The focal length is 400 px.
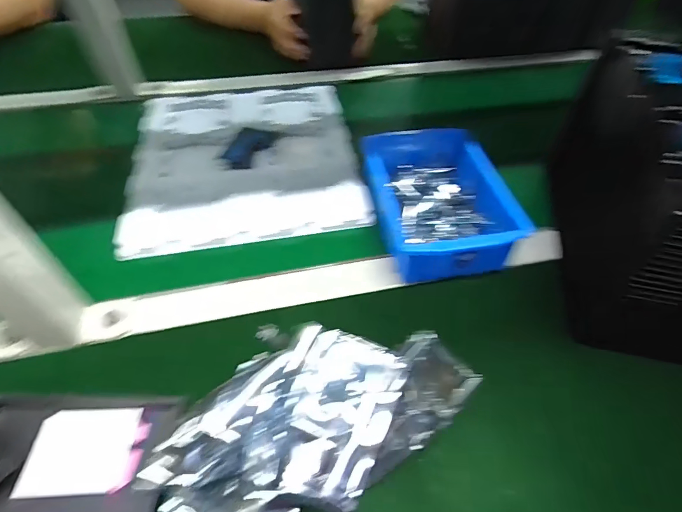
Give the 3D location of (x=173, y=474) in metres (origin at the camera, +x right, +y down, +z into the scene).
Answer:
(-0.121, 0.159, 0.303)

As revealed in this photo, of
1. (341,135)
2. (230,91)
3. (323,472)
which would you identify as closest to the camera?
(323,472)

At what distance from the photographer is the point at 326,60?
0.741m

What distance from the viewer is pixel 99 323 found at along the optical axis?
0.397 metres

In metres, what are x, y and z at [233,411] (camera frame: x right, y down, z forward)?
(-0.082, 0.120, 0.319)

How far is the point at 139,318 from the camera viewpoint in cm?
41.0

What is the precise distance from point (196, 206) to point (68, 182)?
2.453 ft

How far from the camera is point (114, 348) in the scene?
38.1 cm

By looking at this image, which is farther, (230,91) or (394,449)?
(230,91)

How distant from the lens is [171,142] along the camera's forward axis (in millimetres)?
581

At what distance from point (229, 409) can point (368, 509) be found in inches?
4.99

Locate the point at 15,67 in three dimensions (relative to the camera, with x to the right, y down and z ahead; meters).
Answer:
(-0.628, -0.366, 0.825)

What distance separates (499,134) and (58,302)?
59.6 centimetres

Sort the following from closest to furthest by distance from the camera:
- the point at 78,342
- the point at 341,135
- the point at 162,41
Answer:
the point at 78,342
the point at 341,135
the point at 162,41

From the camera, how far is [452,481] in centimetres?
30.7

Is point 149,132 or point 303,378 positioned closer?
point 303,378

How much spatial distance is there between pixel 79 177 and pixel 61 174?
0.128 ft

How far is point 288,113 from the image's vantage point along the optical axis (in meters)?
0.624

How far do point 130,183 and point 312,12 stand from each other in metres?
0.436

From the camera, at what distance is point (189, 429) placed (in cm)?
31.1

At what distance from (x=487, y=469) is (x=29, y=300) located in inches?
15.76

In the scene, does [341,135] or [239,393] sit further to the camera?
[341,135]

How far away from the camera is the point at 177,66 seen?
880mm
